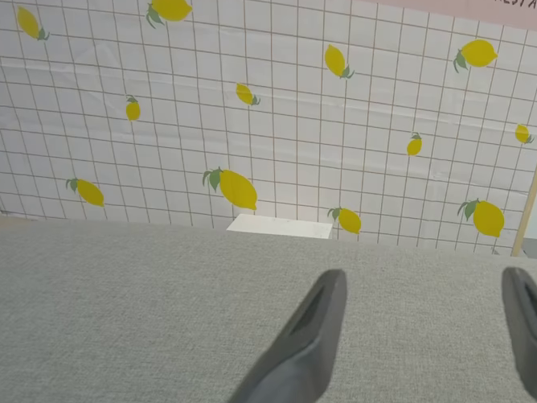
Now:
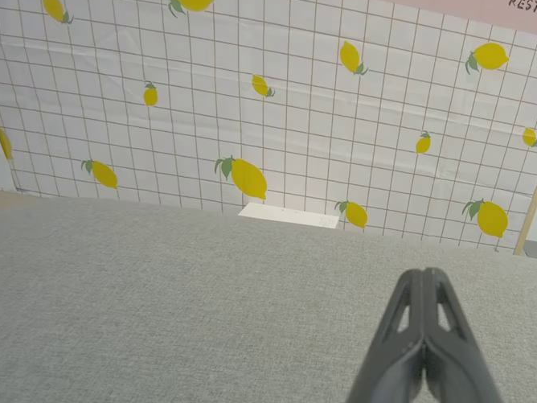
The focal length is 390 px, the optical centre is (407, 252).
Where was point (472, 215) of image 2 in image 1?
[467, 215]
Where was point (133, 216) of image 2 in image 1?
[112, 237]
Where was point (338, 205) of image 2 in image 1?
[331, 212]
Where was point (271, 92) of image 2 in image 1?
[256, 101]
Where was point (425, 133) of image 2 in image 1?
[416, 134]
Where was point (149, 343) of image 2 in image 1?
[127, 377]
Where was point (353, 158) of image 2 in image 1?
[344, 164]
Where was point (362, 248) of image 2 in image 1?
[355, 259]
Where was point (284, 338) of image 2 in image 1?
hidden
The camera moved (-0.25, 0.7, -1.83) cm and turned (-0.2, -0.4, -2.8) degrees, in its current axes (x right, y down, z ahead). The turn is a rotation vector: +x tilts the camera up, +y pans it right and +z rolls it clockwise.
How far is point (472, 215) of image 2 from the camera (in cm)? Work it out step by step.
In image 1: (467, 215)
Lens distortion: small
Without the rotation = (467, 215) rotated by (0.2, 0.4, 2.8) degrees = (472, 217)
Parallax in y = 217 - 215 = 2 px, too small to triangulate
Estimated depth ~ 94.3 cm
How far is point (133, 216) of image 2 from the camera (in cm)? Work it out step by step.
In image 1: (112, 237)
Lens distortion: small
Without the rotation = (112, 237) rotated by (0.2, 0.4, 2.8) degrees = (117, 221)
Parallax in x = 117 - 133 = -16 px
Pixels from centre = 117 - 407 = -290 px
Depth = (focal length * move right - pixels from centre * move ahead) / parallax = (390 * (-0.25) - (-290) * (-1.83)) / (-16) = (-97.5 - 530.7) / (-16) = -628.2 / (-16) = 39.3 cm
